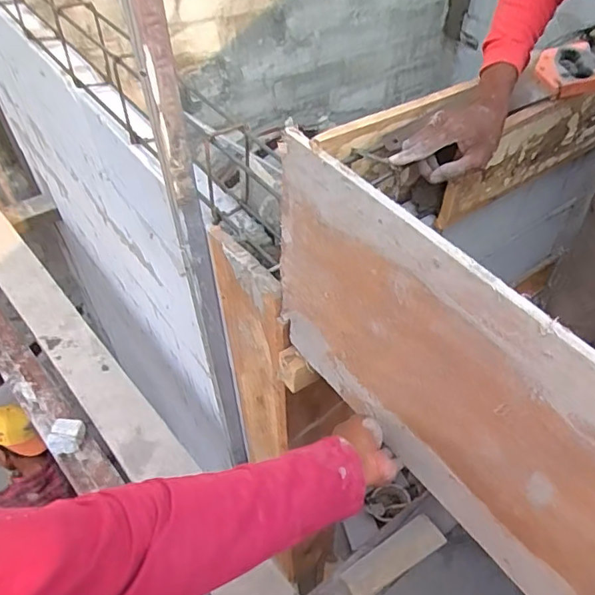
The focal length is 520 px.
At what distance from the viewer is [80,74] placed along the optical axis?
4.126 ft

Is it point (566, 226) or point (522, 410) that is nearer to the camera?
point (522, 410)

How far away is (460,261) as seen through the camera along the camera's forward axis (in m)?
0.414

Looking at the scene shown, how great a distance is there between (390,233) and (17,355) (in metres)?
1.630

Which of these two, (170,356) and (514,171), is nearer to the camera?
(514,171)

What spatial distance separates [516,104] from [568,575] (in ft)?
2.225

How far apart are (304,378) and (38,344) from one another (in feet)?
4.373

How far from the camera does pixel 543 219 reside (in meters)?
1.194

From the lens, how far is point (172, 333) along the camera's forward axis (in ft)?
5.229

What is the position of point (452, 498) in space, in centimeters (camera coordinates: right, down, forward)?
(17.5, 22.8, 55.7)

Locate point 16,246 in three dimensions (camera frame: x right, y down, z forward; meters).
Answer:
(-1.035, -0.179, 2.070)

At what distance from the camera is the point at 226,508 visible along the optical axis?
41.9cm

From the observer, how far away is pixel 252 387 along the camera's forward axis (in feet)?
3.366

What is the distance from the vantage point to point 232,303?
0.869 m

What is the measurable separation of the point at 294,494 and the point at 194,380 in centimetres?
123.8

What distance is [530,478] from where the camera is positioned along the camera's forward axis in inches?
17.54

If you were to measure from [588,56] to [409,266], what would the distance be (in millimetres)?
685

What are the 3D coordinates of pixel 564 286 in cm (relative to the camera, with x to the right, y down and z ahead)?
(63.5, -2.6, 117.4)

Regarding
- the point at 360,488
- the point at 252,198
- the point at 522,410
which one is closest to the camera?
the point at 522,410

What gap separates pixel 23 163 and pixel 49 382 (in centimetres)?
126.9

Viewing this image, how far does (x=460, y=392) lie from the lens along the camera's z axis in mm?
485

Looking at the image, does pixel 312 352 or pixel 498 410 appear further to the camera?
pixel 312 352

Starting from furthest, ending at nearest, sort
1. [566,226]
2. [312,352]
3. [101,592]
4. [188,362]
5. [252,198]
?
[188,362] > [566,226] > [252,198] > [312,352] > [101,592]
